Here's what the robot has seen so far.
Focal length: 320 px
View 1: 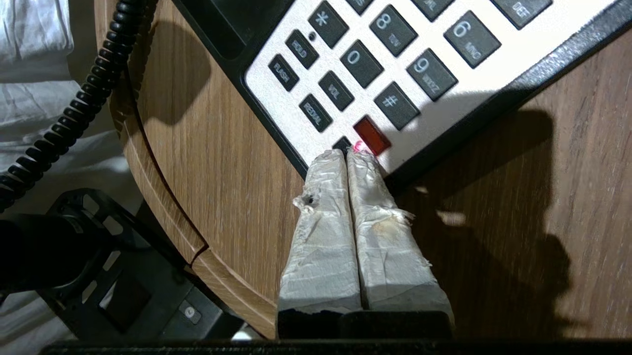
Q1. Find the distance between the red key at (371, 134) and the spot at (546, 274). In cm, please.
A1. That's roughly 9.8 cm.

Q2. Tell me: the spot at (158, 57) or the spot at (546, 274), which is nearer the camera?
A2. It's the spot at (546, 274).

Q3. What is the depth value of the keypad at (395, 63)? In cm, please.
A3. Somewhere near 11.1 cm.

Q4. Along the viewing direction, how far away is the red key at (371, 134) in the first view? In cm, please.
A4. The red key at (371, 134) in the first view sits about 12.1 cm away.

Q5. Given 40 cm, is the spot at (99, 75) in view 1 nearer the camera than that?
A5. yes

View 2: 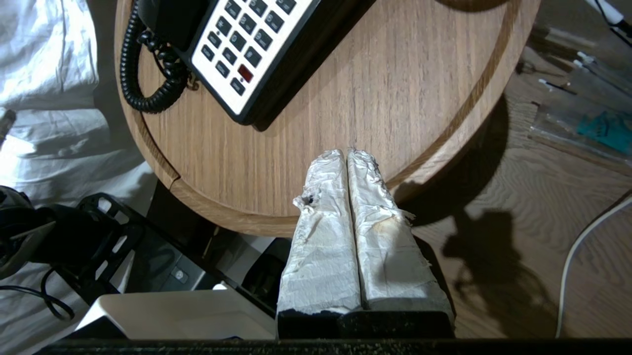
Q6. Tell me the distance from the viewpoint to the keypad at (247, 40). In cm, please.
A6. About 24.3 cm.

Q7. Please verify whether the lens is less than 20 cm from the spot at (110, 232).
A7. no

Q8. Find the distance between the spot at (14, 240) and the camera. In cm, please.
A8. The camera is 37.3 cm from the spot at (14, 240).

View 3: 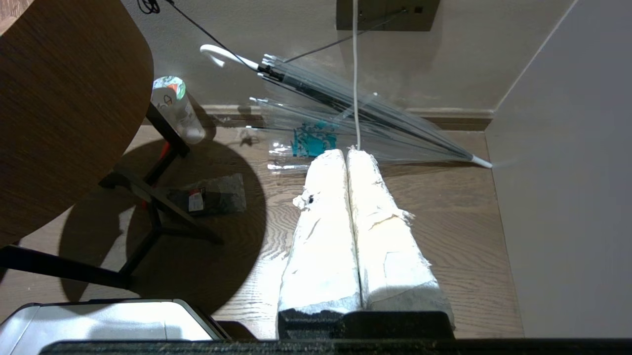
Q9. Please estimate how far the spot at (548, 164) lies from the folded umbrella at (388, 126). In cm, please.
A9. Just about 31.4 cm.

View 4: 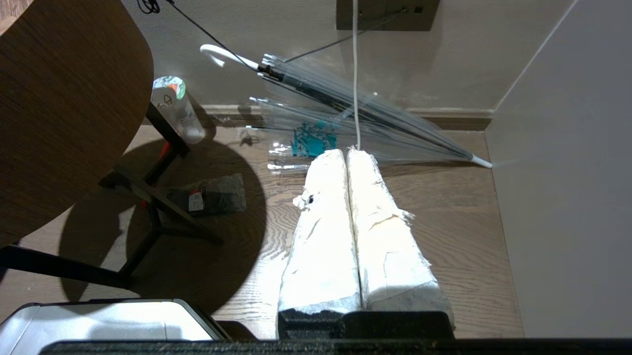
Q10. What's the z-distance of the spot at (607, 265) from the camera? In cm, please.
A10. Roughly 45.6 cm from the viewpoint.

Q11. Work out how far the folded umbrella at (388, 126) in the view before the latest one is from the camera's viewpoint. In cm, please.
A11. Maybe 71.4 cm.

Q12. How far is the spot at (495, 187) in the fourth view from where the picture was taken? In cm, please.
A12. Approximately 80.0 cm.

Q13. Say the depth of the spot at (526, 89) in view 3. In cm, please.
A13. It's about 66.6 cm away.

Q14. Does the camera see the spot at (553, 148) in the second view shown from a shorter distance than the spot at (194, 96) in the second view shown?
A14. no

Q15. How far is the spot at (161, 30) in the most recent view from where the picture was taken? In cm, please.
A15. The depth is 61.9 cm.

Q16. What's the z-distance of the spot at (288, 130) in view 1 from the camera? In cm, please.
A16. Looks like 13.9 cm.

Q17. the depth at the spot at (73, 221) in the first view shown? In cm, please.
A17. About 38.9 cm.

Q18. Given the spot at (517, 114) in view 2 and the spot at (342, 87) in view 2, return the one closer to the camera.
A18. The spot at (342, 87) in view 2 is closest.

